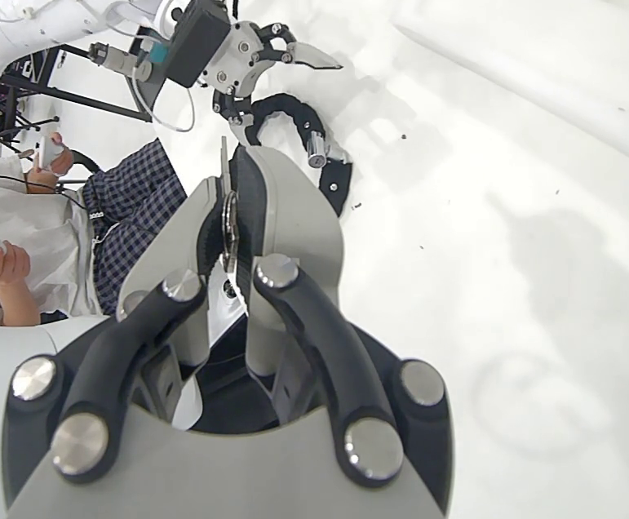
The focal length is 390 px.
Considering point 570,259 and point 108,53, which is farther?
point 108,53

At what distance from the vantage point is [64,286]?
0.83 m

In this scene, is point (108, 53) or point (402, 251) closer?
point (402, 251)

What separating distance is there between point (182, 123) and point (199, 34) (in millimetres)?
387

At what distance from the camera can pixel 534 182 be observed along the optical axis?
325mm

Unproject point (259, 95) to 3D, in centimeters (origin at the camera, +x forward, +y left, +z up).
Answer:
(50.9, 7.5, 22.3)

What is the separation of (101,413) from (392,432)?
45mm

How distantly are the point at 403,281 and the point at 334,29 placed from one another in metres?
0.29

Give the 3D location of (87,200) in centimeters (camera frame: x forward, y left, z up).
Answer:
(90.0, 57.2, 13.7)

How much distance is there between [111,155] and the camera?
208.5 cm

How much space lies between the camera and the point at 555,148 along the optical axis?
0.31 meters

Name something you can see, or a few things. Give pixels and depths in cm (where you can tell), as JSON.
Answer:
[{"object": "lock", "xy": [291, 109], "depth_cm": 44.7}, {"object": "key", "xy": [224, 170]}]

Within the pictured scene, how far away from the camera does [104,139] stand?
85.11 inches

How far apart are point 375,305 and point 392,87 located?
220 millimetres

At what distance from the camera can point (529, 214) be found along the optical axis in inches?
12.93

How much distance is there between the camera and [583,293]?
310mm

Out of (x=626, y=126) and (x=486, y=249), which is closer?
(x=626, y=126)

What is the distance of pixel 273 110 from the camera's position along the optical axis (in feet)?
1.53
